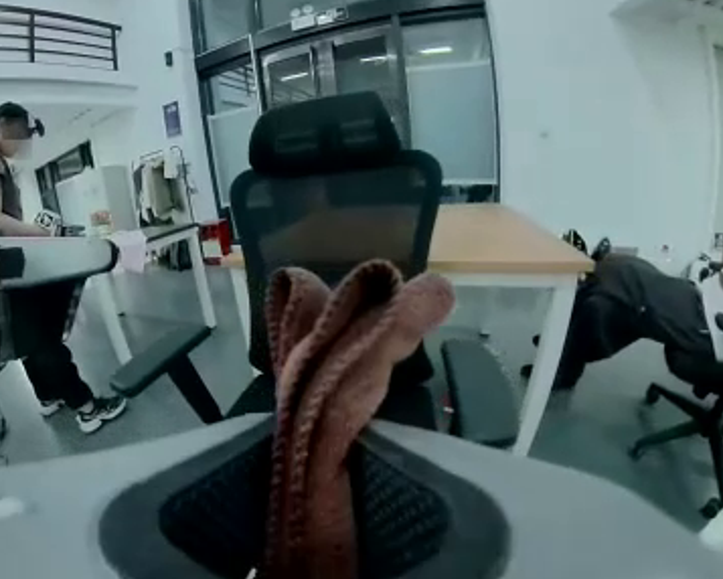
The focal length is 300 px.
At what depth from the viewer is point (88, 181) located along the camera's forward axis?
125.67 inches

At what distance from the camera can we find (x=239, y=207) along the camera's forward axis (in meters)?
0.709

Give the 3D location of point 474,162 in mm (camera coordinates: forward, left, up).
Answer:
(2914, -1173, 1254)

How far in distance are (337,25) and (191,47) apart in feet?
6.333

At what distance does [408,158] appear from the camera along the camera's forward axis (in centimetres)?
62.2

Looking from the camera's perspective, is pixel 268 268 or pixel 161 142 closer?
pixel 268 268

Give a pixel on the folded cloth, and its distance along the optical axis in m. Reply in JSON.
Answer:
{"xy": [329, 393], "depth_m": 0.082}

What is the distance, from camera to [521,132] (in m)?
2.464

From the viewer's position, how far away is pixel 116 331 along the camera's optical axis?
119.9cm

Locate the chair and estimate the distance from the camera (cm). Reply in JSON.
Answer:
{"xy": [341, 229], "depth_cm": 67.8}

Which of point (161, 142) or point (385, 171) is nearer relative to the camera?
point (385, 171)

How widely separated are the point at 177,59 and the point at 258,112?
4.109 ft

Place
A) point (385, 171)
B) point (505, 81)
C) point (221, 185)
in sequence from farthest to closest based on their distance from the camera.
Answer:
1. point (221, 185)
2. point (505, 81)
3. point (385, 171)

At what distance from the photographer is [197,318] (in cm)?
207.8

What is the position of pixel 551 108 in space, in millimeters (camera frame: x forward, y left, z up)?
(2302, -1748, 1557)

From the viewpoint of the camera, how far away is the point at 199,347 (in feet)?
5.631

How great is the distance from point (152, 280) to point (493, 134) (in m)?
3.909

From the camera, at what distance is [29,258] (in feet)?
0.394

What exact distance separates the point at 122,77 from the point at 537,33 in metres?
4.719
